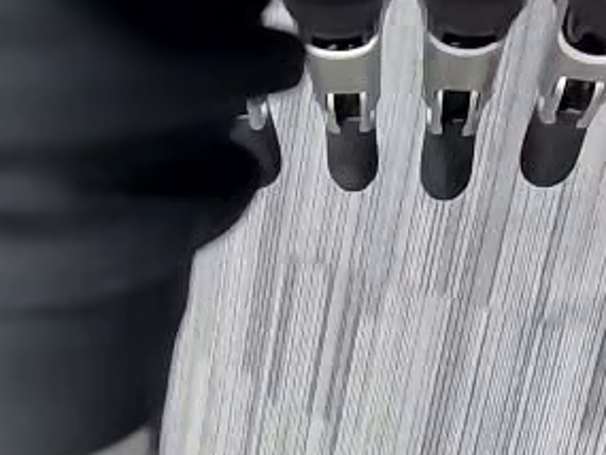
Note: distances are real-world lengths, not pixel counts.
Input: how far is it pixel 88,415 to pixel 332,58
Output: approximately 102 millimeters
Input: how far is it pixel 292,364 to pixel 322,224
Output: approximately 170 millimeters
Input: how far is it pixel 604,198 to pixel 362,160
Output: approximately 476 millimeters
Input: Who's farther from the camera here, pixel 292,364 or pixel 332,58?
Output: pixel 292,364
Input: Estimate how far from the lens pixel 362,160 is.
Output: approximately 183 millimeters
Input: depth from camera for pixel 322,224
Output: approximately 734 millimeters
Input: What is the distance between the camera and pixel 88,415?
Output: approximately 65 millimeters
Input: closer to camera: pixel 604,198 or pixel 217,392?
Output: pixel 604,198
